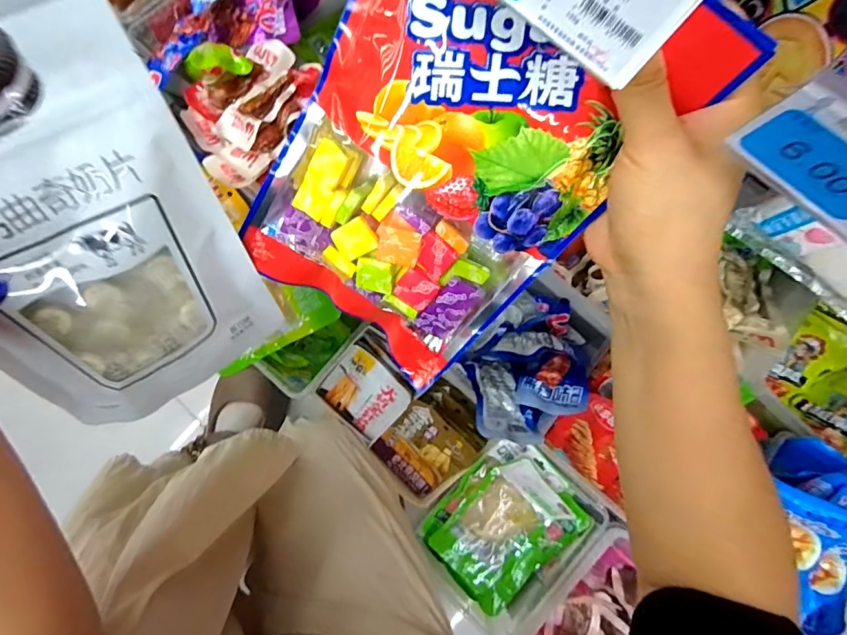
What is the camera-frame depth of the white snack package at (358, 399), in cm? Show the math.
Opposite edges: (334, 365), (397, 420)
Physical span across the view: about 10.9 cm
Span in the image = sqrt((397 - 334)^2 + (420 - 365)^2) = 84 px
Focal length: about 470 px
Depth = focal length * physical span / span in the image = 470 * 10.9 / 84 = 61.0 cm
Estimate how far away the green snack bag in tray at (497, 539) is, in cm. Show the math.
Opposite edges: (447, 572), (557, 469)
Physical span across the view: about 18.0 cm
Span in the image = sqrt((557 - 447)^2 + (572 - 469)^2) = 151 px
Depth = focal length * physical span / span in the image = 470 * 18.0 / 151 = 56.0 cm
